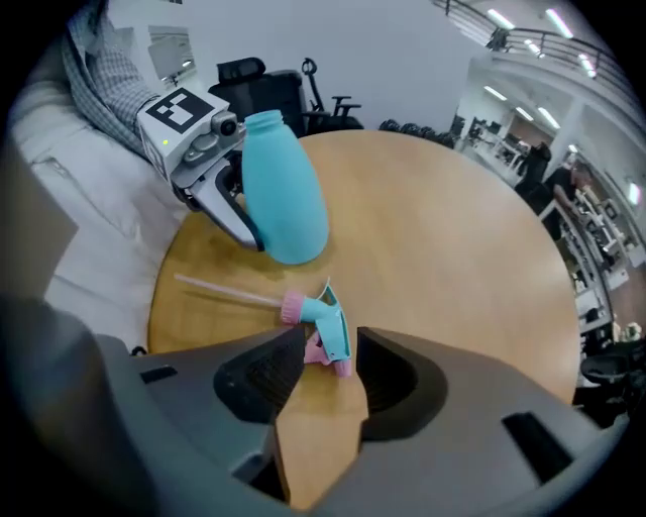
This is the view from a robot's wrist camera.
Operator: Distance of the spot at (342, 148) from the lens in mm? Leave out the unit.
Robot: 360
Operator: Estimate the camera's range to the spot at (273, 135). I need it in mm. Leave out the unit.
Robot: 81
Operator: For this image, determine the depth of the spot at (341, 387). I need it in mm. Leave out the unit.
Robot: 112
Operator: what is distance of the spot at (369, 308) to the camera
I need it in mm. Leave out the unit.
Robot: 153
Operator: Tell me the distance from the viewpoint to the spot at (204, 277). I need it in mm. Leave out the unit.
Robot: 166
